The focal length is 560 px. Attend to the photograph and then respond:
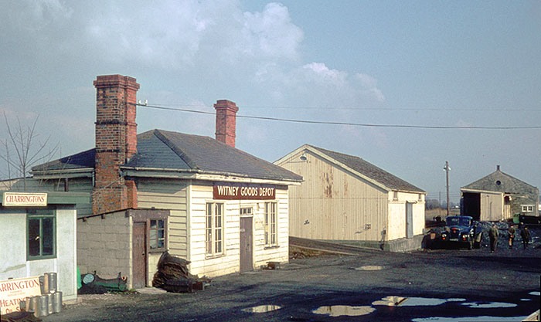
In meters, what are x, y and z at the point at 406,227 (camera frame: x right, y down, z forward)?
(9.03, 4.40, 37.34)

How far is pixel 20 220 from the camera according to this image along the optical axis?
13.8m

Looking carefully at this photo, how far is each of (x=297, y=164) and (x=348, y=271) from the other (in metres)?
13.6

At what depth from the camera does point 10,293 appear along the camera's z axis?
1307 cm

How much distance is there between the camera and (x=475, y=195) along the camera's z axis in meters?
57.4

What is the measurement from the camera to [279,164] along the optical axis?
118 ft

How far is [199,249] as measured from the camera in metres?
19.4

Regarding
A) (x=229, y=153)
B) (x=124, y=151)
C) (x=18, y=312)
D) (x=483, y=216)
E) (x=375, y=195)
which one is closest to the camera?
(x=18, y=312)

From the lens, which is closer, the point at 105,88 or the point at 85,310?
the point at 85,310

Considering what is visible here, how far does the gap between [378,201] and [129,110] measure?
1773 centimetres

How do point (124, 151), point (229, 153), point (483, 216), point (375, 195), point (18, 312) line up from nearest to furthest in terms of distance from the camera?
1. point (18, 312)
2. point (124, 151)
3. point (229, 153)
4. point (375, 195)
5. point (483, 216)

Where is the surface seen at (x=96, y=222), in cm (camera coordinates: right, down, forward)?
(-543, 193, 1758)

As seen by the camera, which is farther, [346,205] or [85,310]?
[346,205]

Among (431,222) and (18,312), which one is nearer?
(18,312)

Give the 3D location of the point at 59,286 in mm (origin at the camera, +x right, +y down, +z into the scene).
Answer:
(-5508, 3295, 14758)

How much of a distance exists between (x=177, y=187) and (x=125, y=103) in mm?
3500

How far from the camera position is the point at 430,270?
2236 cm

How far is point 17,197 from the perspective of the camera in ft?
43.5

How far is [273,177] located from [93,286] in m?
9.26

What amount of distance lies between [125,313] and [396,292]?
7.77 m

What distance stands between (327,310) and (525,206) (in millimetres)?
59150

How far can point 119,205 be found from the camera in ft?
62.4

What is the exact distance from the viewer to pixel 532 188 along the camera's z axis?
67.2 meters
